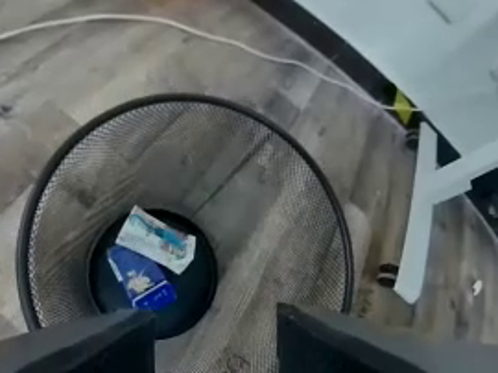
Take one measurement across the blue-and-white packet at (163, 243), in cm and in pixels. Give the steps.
Real span ≈ 11.3 cm
Edge pixels: (123, 223), (193, 258)
Span in pixels = √((193 - 123)² + (258 - 223)²) = 78 px
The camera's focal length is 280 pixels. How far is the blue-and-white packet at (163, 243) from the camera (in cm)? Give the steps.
Depth = focal length × real span / span in pixels = 280 × 11.3 / 78 = 40.6 cm
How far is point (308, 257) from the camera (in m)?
0.541
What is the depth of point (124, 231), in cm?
38.3
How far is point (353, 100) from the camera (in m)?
0.818
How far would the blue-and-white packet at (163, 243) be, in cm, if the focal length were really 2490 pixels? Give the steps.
Depth = focal length × real span / span in pixels = 2490 × 11.3 / 78 = 360.7 cm
